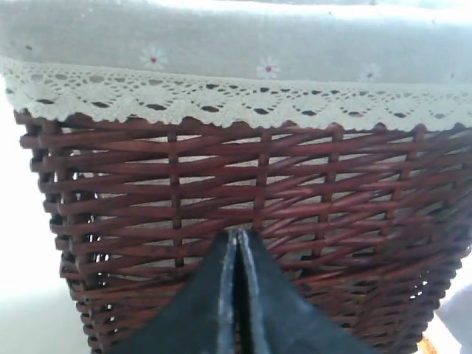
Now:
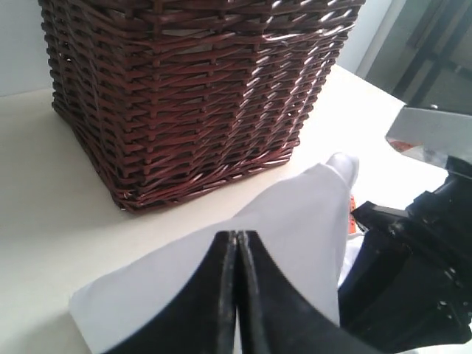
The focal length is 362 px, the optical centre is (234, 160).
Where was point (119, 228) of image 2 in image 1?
hidden
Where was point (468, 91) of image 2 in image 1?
out of view
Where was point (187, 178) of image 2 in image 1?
hidden
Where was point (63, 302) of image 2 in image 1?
out of view
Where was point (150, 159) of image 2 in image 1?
hidden
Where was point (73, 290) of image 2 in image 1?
out of view
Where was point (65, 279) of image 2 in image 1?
out of view
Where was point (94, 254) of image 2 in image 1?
out of view
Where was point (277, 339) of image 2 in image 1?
on the gripper
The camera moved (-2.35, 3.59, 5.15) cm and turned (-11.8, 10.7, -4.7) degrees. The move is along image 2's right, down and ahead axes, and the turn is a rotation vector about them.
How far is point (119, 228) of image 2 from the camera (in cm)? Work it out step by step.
In image 1: hidden, so can't triangulate
Depth by eye ≈ 37.4 cm
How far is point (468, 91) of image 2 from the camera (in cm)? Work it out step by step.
In image 1: out of view, so can't triangulate
Depth by eye ≈ 217.1 cm
